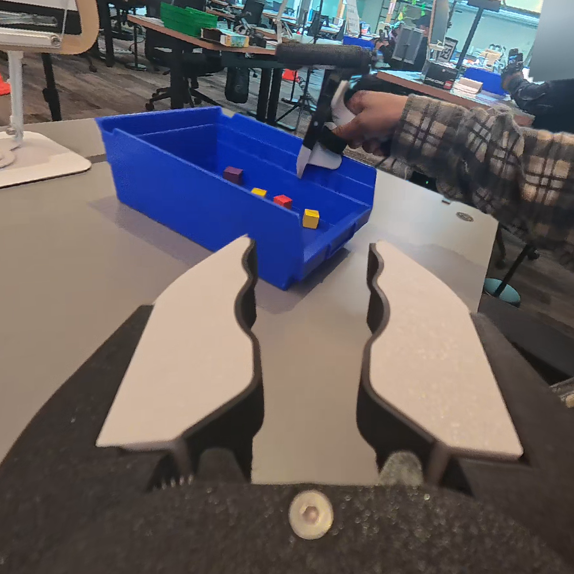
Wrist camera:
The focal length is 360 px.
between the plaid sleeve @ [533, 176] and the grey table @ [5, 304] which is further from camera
The plaid sleeve
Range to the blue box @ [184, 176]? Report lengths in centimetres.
37.8 cm
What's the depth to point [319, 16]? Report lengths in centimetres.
358.2 cm
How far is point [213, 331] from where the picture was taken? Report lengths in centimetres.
8.7 cm
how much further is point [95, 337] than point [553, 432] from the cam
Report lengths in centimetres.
24.8 cm
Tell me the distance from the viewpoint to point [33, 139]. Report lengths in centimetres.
57.0 cm
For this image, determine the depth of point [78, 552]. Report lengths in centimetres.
5.0 cm
